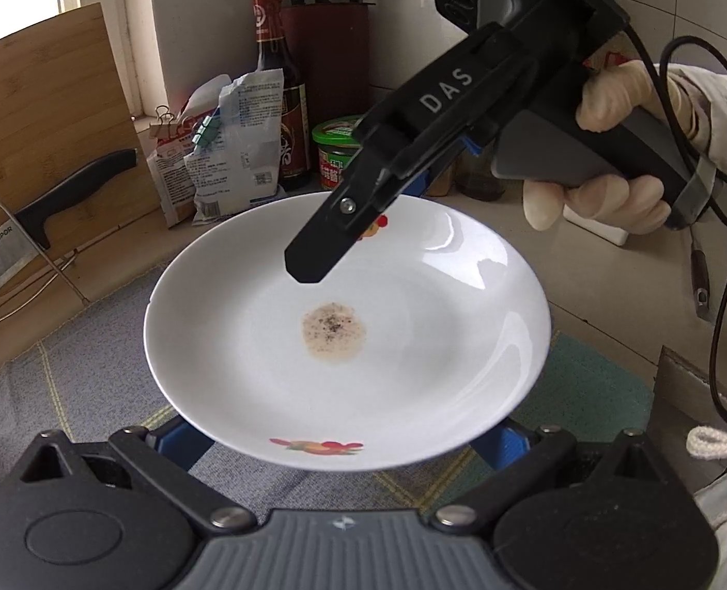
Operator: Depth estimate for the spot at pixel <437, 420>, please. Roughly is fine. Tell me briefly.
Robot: Somewhere near 5 inches.
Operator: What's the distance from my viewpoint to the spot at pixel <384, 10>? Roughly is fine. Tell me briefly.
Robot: Roughly 15 inches.
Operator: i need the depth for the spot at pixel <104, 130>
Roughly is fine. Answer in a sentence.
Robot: I'd estimate 11 inches.
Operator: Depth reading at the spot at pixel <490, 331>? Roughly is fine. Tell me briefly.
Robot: Somewhere near 6 inches.
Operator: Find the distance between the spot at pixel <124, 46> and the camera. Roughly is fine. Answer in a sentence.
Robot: The depth is 14 inches.
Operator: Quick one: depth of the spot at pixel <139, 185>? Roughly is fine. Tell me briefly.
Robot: Depth: 12 inches.
